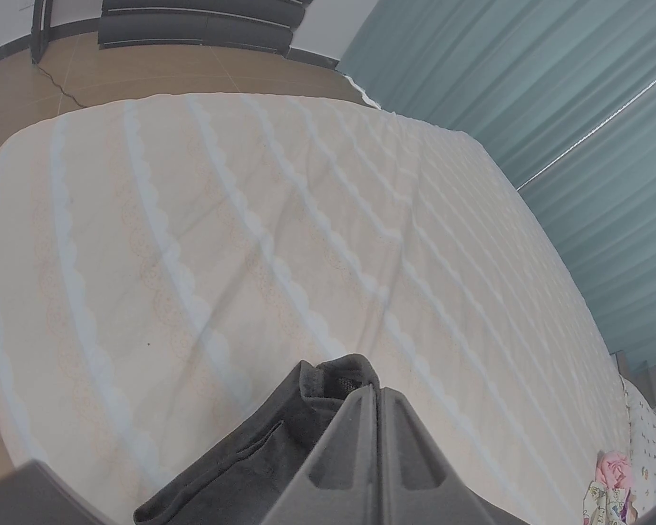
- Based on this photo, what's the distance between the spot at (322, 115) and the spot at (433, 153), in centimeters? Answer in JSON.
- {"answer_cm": 32.6}
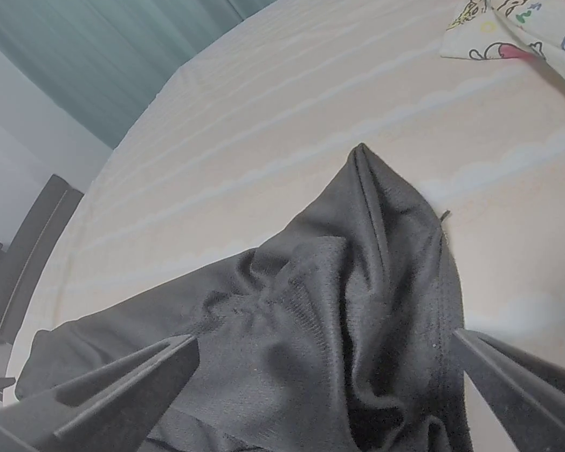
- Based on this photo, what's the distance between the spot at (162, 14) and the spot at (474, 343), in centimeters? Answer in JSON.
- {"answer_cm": 186.5}
